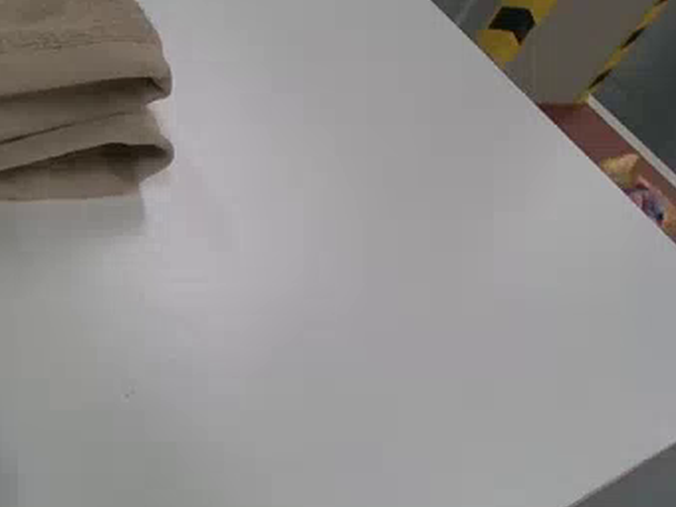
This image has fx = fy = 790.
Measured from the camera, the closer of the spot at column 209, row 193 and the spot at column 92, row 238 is the spot at column 92, row 238.
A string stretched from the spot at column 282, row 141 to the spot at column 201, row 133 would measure 4.7 cm.
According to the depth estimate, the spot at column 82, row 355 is 26.1 cm from the camera.
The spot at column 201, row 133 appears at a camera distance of 38.0 cm.
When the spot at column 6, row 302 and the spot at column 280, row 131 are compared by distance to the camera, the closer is the spot at column 6, row 302.
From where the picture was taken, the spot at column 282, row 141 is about 40.9 cm away.
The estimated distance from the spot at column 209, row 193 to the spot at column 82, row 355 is 11.5 cm.
